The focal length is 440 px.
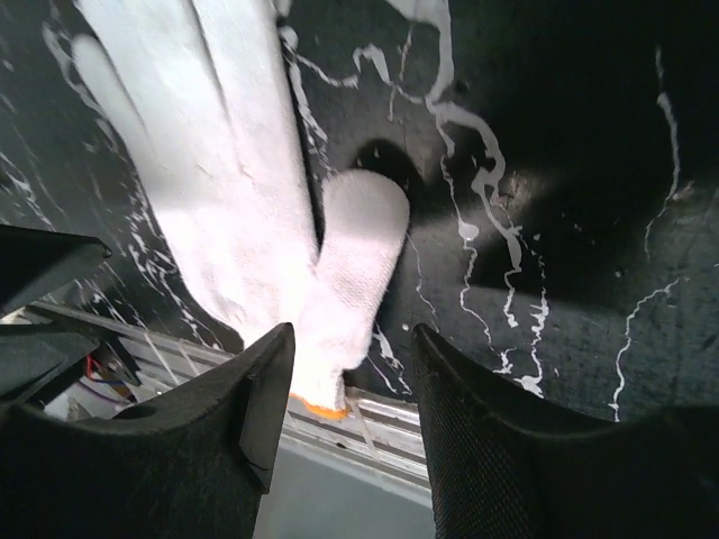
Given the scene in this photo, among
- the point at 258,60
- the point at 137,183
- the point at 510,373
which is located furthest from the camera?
the point at 137,183

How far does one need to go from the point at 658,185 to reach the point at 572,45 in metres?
0.040

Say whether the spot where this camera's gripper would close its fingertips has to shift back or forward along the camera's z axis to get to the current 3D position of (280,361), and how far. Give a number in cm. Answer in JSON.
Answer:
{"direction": "back", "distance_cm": 2.5}

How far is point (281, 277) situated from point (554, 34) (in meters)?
0.139

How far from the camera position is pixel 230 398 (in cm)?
8.2

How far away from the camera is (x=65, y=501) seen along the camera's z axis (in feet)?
0.131

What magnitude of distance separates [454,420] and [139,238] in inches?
9.58

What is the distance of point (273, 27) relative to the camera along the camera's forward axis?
137 millimetres

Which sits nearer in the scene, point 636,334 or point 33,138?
point 636,334

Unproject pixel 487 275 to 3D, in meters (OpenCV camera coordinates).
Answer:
(0.043, 0.000, 0.151)

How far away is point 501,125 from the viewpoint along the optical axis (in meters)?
0.119

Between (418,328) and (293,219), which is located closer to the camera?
(418,328)

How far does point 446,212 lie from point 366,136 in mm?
36

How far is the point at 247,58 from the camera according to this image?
144 millimetres

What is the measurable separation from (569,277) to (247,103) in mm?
122

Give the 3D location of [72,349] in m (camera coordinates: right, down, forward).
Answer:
(-0.120, 0.031, 0.182)

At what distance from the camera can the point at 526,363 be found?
0.165m

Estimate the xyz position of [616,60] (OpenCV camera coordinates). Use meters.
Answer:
(0.057, -0.048, 0.097)

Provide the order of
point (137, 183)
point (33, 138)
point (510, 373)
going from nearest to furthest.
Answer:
point (510, 373), point (137, 183), point (33, 138)

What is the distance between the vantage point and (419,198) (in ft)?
0.481

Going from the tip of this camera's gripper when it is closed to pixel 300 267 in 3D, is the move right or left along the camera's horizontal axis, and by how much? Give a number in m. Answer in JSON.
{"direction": "left", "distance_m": 0.023}

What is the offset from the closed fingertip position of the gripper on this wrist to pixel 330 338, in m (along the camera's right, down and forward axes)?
(-0.011, 0.010, 0.051)

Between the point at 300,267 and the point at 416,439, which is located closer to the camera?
the point at 300,267

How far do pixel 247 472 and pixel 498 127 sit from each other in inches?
4.14

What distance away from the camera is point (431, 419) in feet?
0.373

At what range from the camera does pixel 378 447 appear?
0.269 meters

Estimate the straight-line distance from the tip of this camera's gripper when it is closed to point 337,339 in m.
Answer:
0.050
